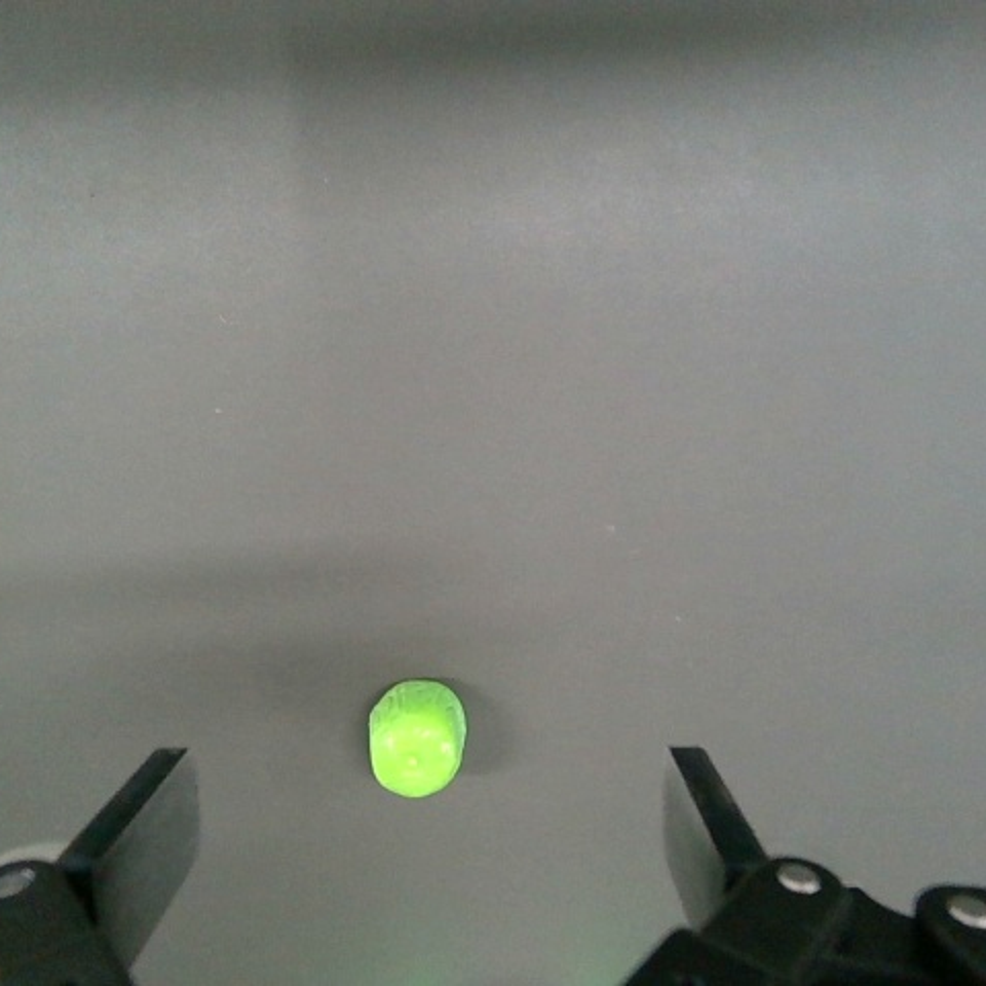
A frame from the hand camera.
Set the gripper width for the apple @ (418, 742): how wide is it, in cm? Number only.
6.9
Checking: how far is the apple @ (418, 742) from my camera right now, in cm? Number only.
54.9
